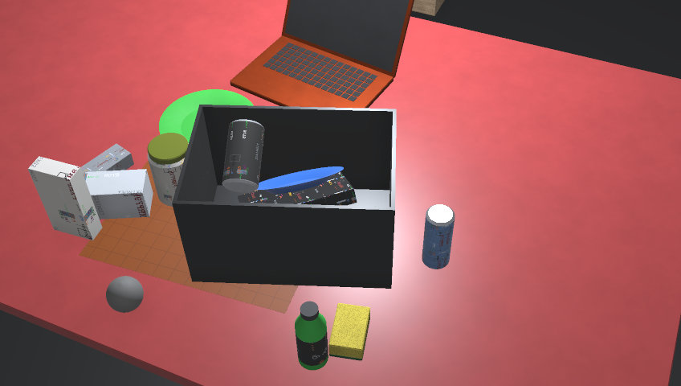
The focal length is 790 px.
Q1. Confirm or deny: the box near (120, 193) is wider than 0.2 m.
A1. nope

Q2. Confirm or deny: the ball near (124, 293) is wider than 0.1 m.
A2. nope

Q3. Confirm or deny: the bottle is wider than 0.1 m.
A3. nope

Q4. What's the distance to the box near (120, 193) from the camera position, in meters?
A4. 1.57 m

